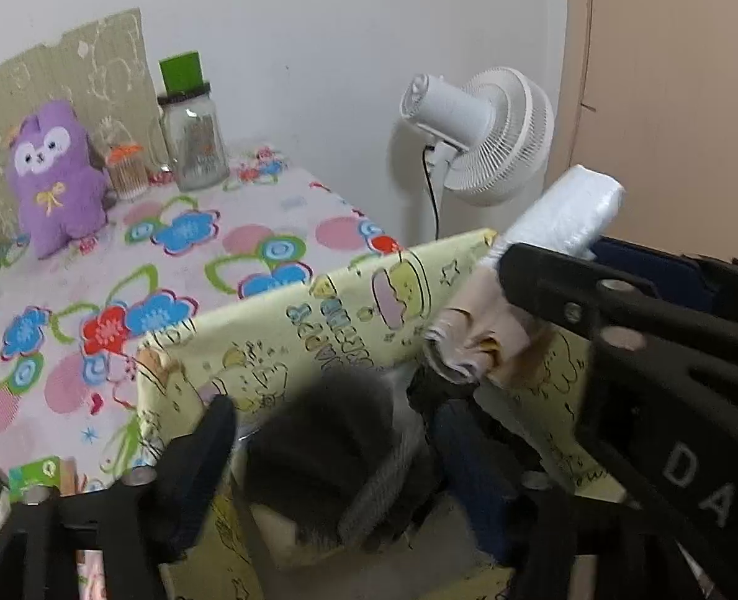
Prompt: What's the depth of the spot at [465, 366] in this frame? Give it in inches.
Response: 4.1 inches.

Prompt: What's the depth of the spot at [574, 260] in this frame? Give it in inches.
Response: 3.4 inches.

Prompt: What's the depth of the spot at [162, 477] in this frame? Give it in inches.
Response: 2.6 inches.

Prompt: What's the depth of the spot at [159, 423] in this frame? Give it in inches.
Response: 4.9 inches.

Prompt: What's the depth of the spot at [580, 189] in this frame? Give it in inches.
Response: 4.4 inches.

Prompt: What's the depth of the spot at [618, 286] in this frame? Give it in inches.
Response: 2.7 inches.

